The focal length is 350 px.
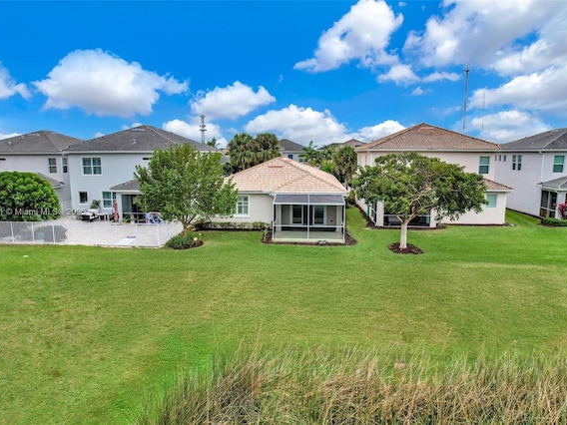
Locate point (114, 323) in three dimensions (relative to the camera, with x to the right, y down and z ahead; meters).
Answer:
(-4.94, 3.25, 10.25)

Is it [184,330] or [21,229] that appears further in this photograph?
[21,229]

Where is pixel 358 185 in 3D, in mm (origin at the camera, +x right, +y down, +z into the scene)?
(3983, -1448, 18773)

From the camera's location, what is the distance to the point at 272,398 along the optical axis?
556cm

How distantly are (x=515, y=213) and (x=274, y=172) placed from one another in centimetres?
2084

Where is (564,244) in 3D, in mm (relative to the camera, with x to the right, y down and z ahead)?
(15071, 1743, 19241)

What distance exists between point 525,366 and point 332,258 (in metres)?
10.8

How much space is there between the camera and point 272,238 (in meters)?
20.5

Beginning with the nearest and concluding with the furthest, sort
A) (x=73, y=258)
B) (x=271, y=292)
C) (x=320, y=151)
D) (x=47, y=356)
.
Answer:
(x=47, y=356), (x=271, y=292), (x=73, y=258), (x=320, y=151)

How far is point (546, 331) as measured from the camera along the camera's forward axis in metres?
9.81

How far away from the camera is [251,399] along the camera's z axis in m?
5.54

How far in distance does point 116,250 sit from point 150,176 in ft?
14.0

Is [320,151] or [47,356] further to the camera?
[320,151]

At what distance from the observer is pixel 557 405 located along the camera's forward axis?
528 cm

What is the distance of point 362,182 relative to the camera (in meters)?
18.7

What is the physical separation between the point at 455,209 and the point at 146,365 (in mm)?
14800

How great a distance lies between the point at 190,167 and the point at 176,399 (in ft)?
48.4

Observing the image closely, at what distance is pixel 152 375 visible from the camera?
772 centimetres

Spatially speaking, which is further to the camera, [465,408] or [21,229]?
[21,229]

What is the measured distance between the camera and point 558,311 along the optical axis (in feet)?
36.4

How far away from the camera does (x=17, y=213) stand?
23.7 meters

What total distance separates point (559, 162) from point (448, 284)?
69.6ft

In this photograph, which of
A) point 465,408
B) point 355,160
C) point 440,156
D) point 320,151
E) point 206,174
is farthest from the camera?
point 320,151
